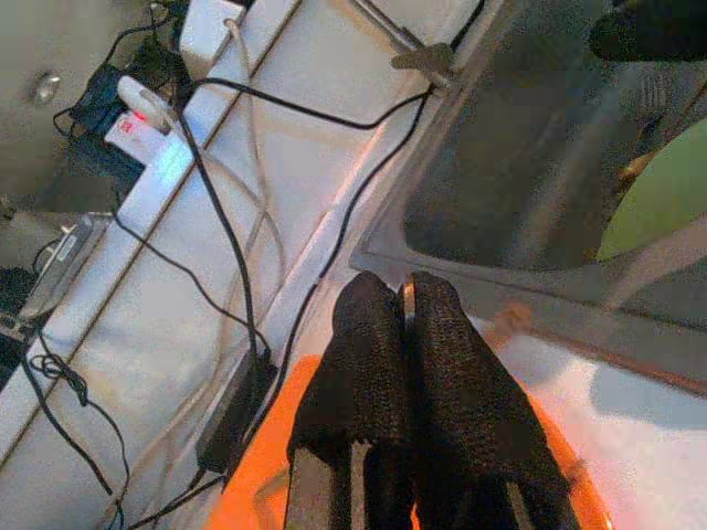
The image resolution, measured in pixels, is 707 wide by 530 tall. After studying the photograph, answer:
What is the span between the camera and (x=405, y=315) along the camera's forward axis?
82mm

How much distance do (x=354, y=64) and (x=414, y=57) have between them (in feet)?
0.30

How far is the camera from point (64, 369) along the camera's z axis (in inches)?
17.27

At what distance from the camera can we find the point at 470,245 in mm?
489

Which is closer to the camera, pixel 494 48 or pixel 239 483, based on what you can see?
pixel 239 483

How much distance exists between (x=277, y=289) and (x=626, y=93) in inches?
19.26

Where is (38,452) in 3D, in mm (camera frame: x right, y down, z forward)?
(-352, 203, 491)

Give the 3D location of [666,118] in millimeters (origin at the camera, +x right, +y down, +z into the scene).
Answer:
(338, -163, 485)

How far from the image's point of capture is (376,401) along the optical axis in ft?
0.20

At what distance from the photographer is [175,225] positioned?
50.2 cm

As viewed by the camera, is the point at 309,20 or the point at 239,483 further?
the point at 309,20

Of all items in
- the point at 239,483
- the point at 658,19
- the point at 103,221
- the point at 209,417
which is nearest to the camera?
the point at 658,19

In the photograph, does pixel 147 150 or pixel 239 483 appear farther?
pixel 147 150

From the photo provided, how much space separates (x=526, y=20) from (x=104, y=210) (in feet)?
1.79

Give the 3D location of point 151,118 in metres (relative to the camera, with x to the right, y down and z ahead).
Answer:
(-0.231, -0.167, 0.500)

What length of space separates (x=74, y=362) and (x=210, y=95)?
33.3cm

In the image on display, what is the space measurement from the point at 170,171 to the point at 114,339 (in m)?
0.20

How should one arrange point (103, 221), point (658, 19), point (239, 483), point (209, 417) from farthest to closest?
point (209, 417)
point (103, 221)
point (239, 483)
point (658, 19)

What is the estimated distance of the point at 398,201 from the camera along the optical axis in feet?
1.61

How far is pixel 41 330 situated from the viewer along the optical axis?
1.527ft

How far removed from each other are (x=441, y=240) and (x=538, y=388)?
0.28m

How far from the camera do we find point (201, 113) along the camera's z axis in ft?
1.60

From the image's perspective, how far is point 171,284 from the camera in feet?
1.67
